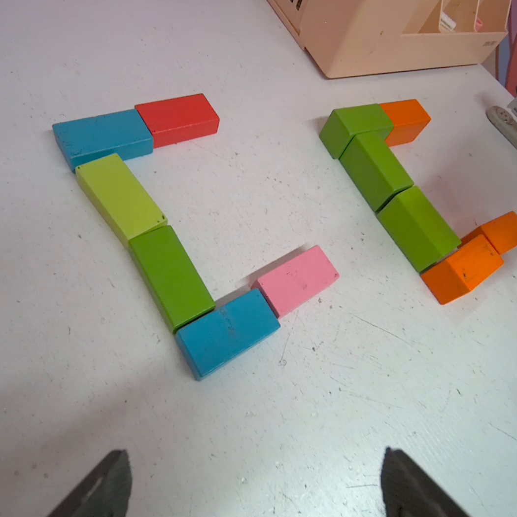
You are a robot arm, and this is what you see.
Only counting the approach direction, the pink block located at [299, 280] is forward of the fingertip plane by 143 mm.
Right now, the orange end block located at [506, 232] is 324 mm from the gripper tips.
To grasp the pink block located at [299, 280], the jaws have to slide right.
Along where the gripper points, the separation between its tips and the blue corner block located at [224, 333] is 102 mm.
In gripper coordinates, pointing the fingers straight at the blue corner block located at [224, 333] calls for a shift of 18 mm to the left and 27 mm down.
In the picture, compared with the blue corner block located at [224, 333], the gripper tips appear lower.
